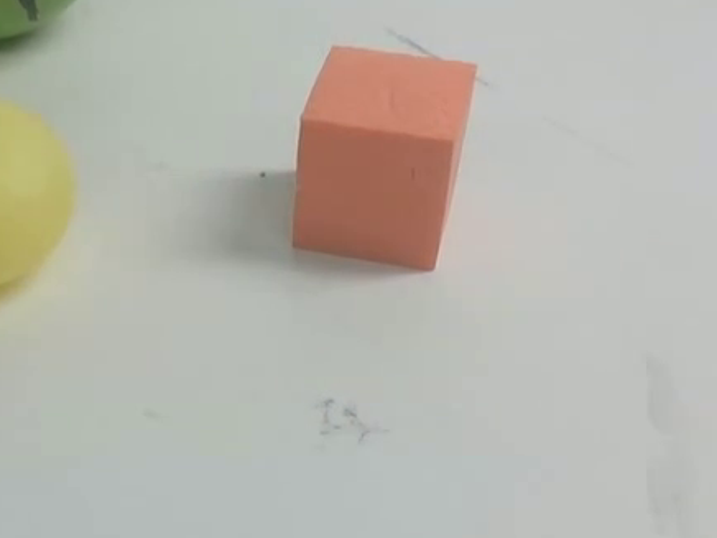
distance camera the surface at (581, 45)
about 43.5 cm
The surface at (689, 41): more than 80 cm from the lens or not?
no
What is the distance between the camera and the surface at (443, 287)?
about 34.4 cm
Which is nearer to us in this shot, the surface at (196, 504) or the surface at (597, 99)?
the surface at (196, 504)
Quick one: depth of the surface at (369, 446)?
about 30.2 cm
